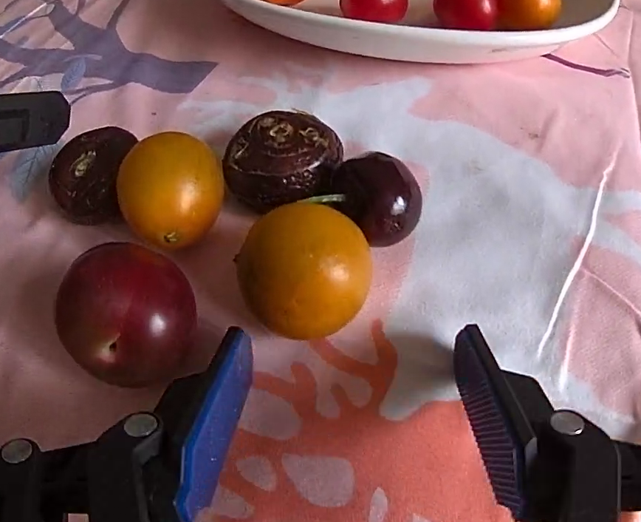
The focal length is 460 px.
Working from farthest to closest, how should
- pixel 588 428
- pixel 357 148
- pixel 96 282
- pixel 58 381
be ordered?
pixel 357 148 → pixel 58 381 → pixel 96 282 → pixel 588 428

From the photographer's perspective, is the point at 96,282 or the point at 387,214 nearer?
the point at 96,282

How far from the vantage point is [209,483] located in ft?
0.28

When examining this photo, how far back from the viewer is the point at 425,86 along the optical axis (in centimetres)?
18.3

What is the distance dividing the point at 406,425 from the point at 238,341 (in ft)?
0.17

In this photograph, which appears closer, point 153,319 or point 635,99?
point 153,319

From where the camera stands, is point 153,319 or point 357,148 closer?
point 153,319

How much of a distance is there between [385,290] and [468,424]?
48mm

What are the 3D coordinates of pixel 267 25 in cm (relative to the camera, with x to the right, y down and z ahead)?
(-2.5, -10.3, 18.1)

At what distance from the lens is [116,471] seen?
68 mm

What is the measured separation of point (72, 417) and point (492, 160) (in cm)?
17.1

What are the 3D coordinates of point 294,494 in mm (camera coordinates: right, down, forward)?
(-8, 62, 109)

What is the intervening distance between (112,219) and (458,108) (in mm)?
144

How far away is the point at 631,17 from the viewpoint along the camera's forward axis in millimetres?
217

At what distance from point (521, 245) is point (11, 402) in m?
0.18

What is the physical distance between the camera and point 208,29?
8.52 inches

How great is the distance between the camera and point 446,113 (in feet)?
0.57

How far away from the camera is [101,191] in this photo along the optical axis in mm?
146

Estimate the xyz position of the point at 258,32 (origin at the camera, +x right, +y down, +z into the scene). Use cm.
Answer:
(-3.4, -11.6, 21.1)

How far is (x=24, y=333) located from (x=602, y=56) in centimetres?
30.0

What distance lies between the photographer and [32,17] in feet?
0.88

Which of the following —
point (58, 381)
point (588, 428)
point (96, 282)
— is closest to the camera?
point (588, 428)

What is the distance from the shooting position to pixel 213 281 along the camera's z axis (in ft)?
0.47
